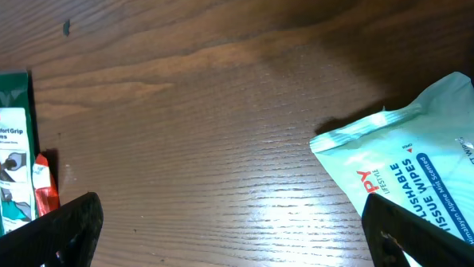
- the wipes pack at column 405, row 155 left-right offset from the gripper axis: 3.6 inches right.
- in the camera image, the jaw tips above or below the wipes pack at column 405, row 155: Below.
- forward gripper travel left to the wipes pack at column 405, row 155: 1.7 inches.
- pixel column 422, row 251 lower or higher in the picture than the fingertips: Lower.
